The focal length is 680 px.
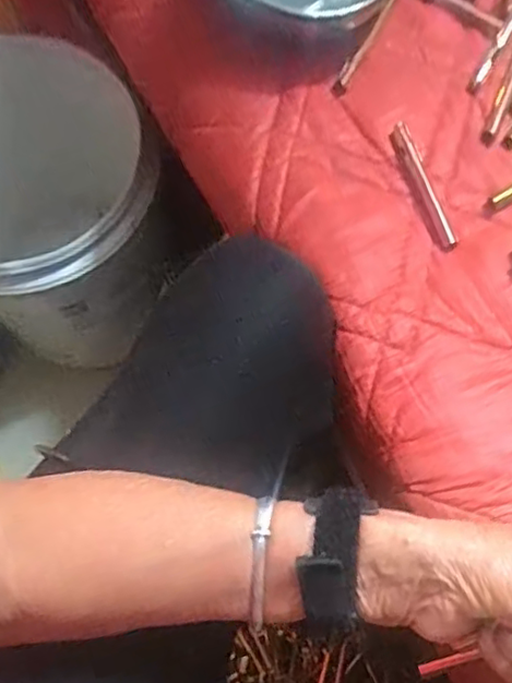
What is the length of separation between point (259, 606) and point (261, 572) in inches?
0.80

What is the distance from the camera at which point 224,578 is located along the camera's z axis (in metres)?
0.31

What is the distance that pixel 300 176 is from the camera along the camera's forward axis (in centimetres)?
46.9

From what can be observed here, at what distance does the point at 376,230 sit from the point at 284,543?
225 millimetres

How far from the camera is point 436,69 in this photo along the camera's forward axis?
496mm

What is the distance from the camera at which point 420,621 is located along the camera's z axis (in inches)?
11.64

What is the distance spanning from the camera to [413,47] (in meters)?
0.50

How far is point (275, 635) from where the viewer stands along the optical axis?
678 millimetres

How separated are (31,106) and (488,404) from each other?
652 mm

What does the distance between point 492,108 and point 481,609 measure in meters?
0.34

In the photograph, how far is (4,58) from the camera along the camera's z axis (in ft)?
2.57

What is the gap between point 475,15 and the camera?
1.672ft

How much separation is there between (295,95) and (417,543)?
323 millimetres

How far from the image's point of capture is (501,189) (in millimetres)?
461

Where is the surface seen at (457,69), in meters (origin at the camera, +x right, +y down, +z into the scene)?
(0.143, -0.180, 0.498)

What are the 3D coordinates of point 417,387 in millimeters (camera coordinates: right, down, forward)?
(98, 30, 400)

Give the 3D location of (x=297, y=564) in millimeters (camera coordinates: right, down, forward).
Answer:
(20, 104, 298)
